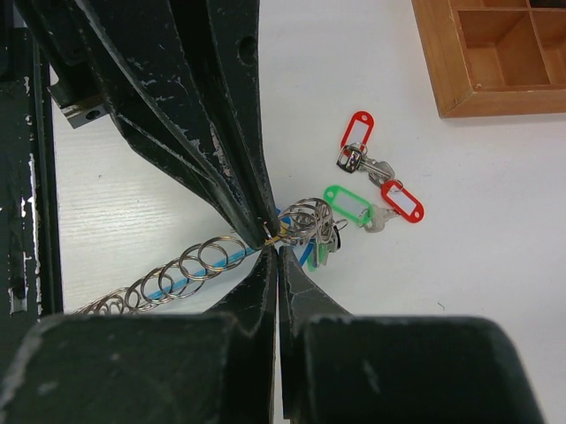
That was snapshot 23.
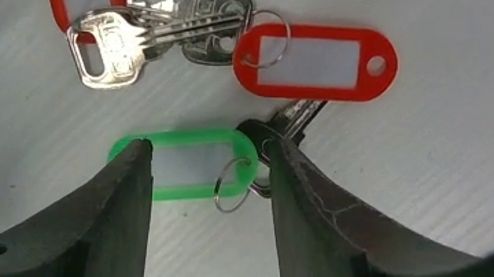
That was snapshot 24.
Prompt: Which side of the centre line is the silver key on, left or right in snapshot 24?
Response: left

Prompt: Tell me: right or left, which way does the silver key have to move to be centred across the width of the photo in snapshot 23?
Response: left

